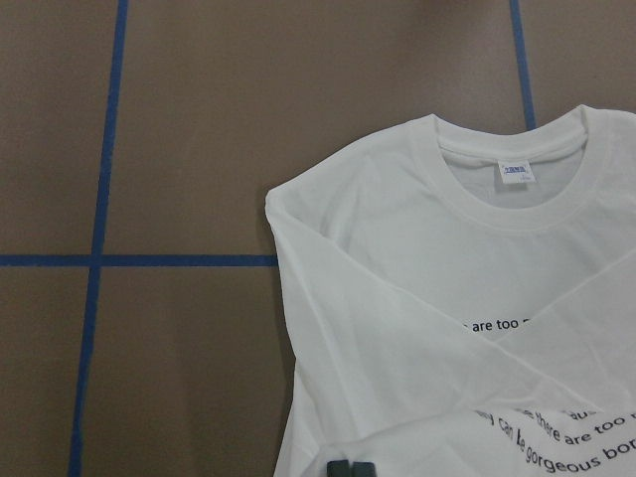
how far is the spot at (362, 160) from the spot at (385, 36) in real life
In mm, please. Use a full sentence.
The actual distance between the spot at (385, 36) and the spot at (362, 160) is close to 136 millimeters.

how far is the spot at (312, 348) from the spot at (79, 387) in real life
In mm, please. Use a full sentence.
The actual distance between the spot at (79, 387) and the spot at (312, 348) is close to 191 millimeters.

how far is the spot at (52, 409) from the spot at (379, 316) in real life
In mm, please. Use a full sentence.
The actual distance between the spot at (379, 316) and the spot at (52, 409) is close to 273 millimeters.

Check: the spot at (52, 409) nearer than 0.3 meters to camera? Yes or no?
no

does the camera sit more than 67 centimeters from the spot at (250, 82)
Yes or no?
no

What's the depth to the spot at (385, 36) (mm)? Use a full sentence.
The camera sees the spot at (385, 36) at a depth of 461 millimeters.

